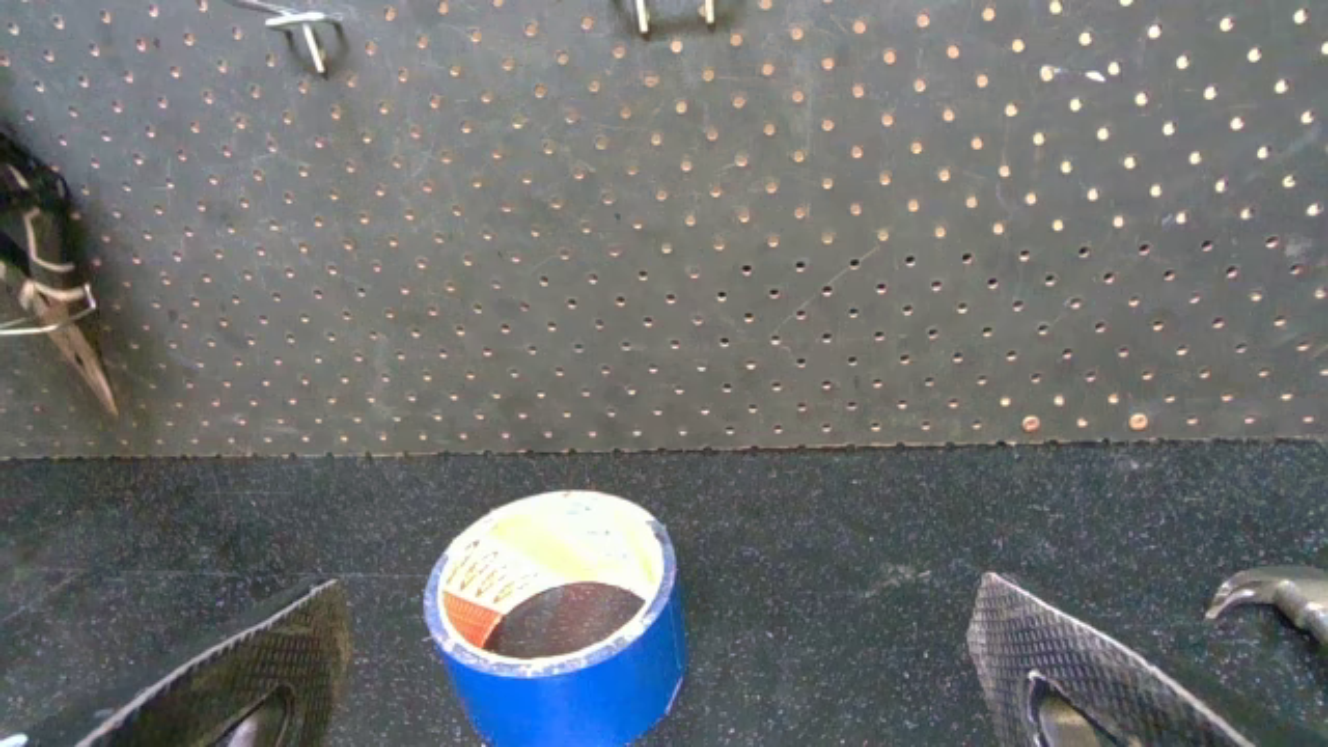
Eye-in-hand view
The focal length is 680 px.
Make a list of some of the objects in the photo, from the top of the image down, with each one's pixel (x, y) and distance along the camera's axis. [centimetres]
1. black tool: [38, 262]; 34.8 cm
2. blue tape roll: [609, 692]; 22.1 cm

